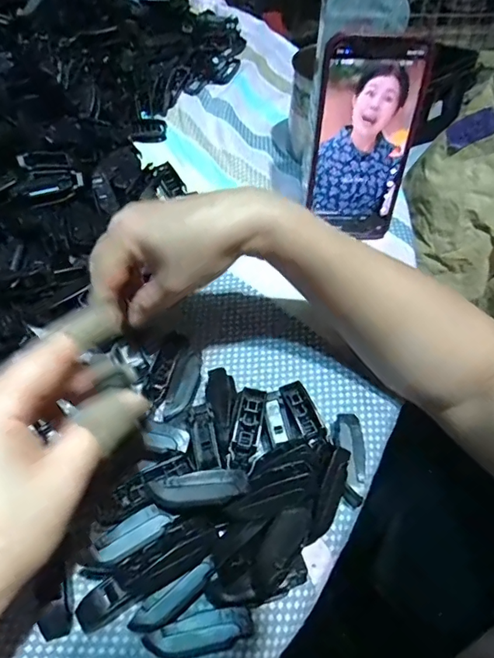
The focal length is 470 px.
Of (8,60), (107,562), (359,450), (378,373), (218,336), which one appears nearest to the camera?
(107,562)

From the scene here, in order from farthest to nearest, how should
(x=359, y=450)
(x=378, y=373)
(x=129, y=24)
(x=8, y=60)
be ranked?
(x=129, y=24) > (x=8, y=60) > (x=378, y=373) > (x=359, y=450)

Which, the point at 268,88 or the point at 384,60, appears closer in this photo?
the point at 384,60

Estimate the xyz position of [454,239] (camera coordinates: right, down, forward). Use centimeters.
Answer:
(45.4, -19.6, 102.3)

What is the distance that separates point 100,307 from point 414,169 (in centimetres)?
97.9

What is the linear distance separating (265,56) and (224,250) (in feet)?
1.598

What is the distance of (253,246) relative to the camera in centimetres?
27.2

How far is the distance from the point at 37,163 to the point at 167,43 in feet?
0.977

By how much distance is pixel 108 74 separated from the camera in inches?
20.29

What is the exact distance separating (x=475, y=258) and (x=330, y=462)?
91.2 centimetres

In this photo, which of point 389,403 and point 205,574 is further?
point 389,403

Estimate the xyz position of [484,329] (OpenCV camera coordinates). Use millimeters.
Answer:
(155, 0, 305)

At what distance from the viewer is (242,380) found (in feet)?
1.114

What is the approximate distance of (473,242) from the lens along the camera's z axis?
1022mm

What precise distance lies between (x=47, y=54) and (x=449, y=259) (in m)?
0.883

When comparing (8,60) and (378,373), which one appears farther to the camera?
(8,60)

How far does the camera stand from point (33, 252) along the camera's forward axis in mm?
364

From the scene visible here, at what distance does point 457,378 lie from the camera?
0.302m

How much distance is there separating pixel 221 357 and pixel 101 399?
0.146 meters

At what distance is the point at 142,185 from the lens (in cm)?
42.8

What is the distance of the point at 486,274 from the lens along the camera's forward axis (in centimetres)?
106.9

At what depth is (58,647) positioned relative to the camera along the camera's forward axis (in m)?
0.243

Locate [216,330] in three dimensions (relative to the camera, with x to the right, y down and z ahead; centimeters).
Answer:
(-2.3, 0.1, 36.3)
